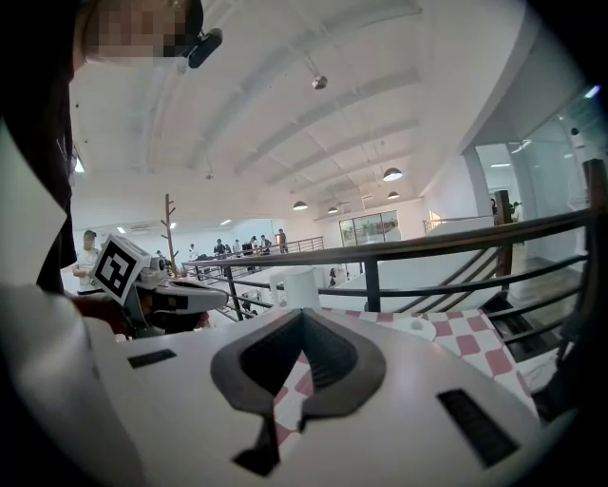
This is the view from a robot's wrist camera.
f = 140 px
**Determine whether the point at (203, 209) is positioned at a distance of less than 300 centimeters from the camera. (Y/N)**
N.

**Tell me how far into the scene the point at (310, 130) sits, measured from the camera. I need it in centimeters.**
Roughly 313.5 centimeters from the viewpoint.

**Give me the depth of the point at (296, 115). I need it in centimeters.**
Estimated at 263.8 centimeters.

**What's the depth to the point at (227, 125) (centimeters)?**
Approximately 232.3 centimeters.

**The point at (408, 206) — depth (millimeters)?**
4909 millimeters.

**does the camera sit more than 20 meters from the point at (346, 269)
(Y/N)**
N.

